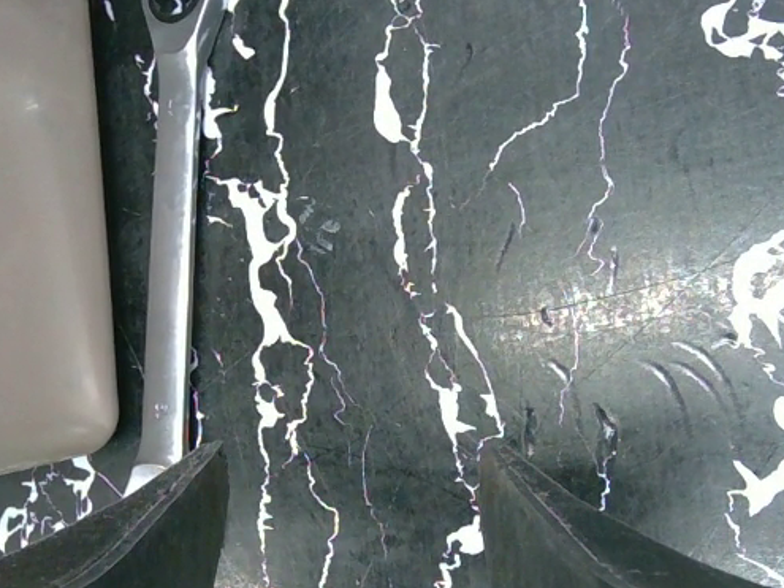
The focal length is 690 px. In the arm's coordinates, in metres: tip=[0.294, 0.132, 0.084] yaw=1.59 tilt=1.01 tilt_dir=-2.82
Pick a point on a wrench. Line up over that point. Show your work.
Wrench: at (187, 46)
Where the gripper would land: (447, 446)
Error right in the picture ≈ -0.092 m
Error up in the picture ≈ 0.145 m
Picture right, in the arm's axes = (cos(yaw), sin(yaw)) = (cos(1.59), sin(1.59)) = (-0.019, 1.000)
Picture up, in the arm's axes = (-sin(yaw), cos(yaw)) = (-1.000, -0.019)
Move = error right × picture right + error up × picture up = -0.092 × (-0.019, 1.000) + 0.145 × (-1.000, -0.019) = (-0.143, -0.095) m
New position = tip + move = (0.294, 0.132) + (-0.143, -0.095) = (0.151, 0.037) m
Distance to move = √((-0.143)² + (-0.095)²) = 0.172 m
Lined up before the move (within 0.02 m)? 0.172 ≥ 0.02, so no
